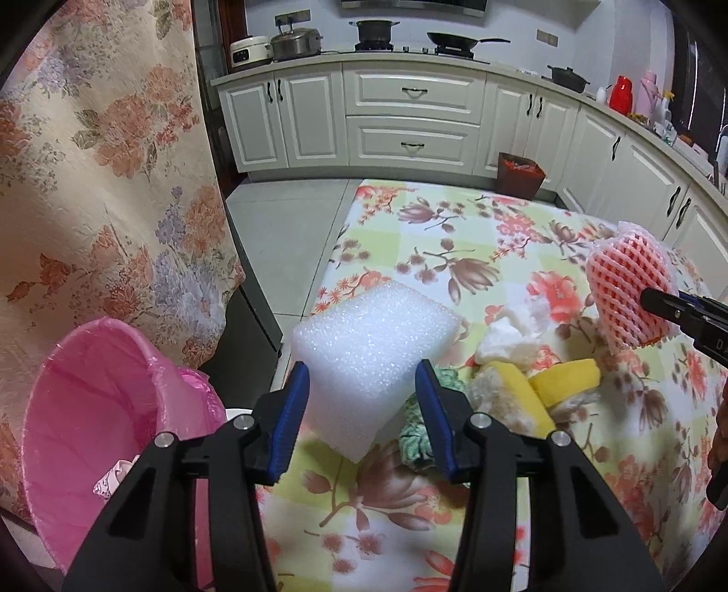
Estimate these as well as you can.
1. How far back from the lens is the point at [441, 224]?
Approximately 328 mm.
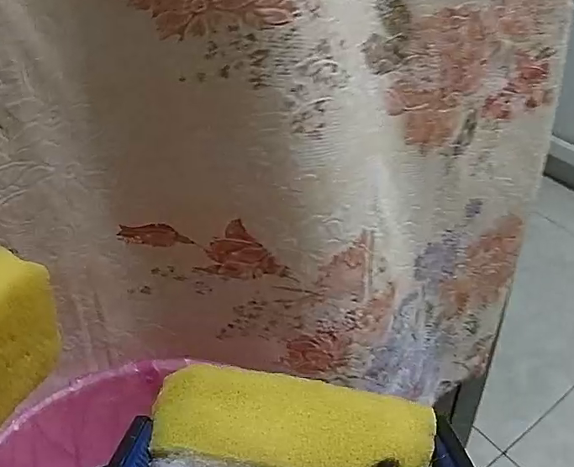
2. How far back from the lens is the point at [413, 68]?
Approximately 327 mm.
